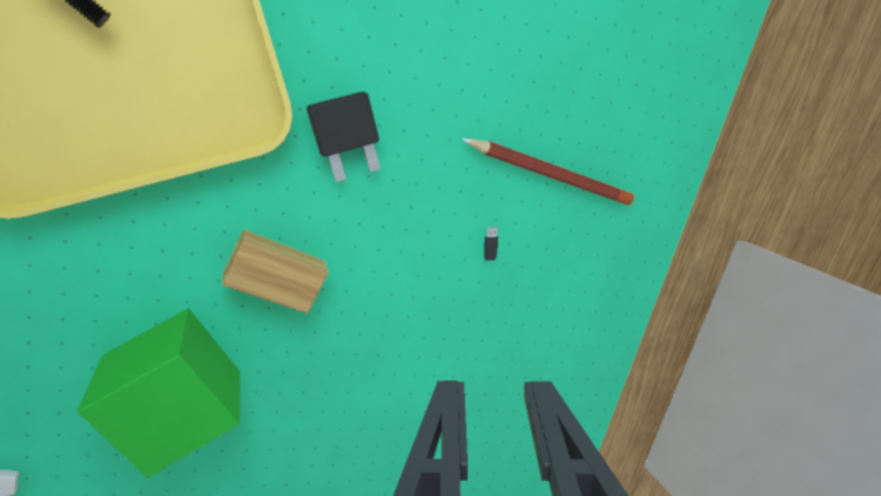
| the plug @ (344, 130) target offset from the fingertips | 71 millimeters left; 27 millimeters up; 215 millimeters forward |
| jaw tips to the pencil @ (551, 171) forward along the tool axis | 268 millimeters |
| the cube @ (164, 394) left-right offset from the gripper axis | 163 millimeters left |
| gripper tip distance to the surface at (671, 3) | 351 millimeters |
